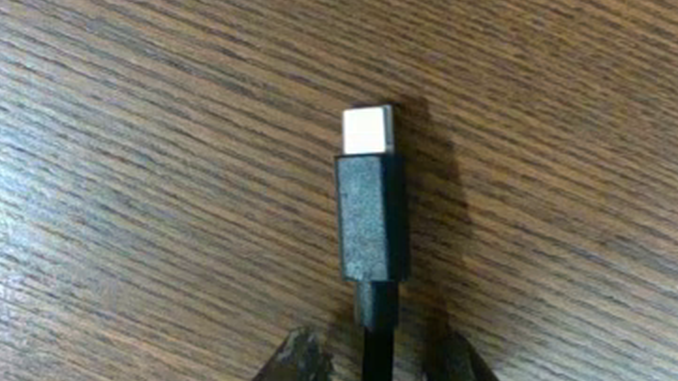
### From where this photo was taken, how far away is the spot at (196, 293)?
Approximately 10.4 cm.

### What is the distance between the camera and the spot at (66, 293)?
Approximately 10.8 cm.

### dist the spot at (32, 239) to the spot at (600, 111)?
Approximately 9.4 cm.

### The spot at (124, 117) from the spot at (66, 293), distance?
Approximately 3.3 cm.

### Which one's nearer, the spot at (600, 111) or the spot at (32, 239)?
The spot at (600, 111).

### Estimate the camera's range to the spot at (470, 122).
Approximately 9.0 cm.

### Compute the depth of the spot at (205, 274) in camera coordinates.
Approximately 10.3 cm.

